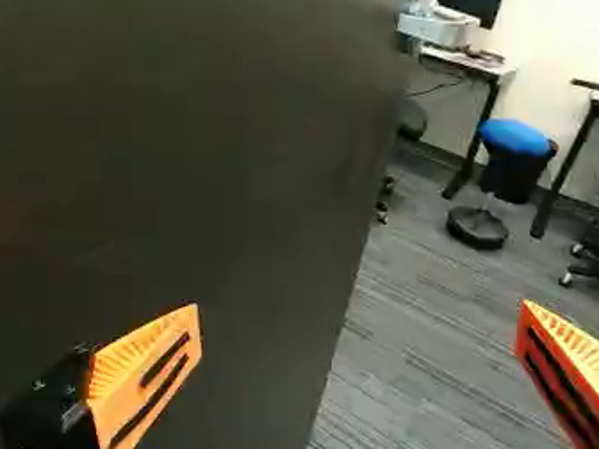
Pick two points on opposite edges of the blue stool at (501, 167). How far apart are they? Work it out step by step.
Actual size ≈ 63.7 cm
Endpoints: (460, 241), (526, 125)
Size in the image = √((526 - 460)² + (241 - 125)²) = 133 px
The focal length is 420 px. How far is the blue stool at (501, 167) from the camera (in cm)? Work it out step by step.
Distance from the camera = focal length × actual size / size in the image = 420 × 63.7 / 133 = 201.2 cm
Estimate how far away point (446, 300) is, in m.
1.72
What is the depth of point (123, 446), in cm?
13.4
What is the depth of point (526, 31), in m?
2.56
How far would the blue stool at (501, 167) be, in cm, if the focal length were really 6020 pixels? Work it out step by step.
Distance from the camera = focal length × actual size / size in the image = 6020 × 63.7 / 133 = 2883.3 cm
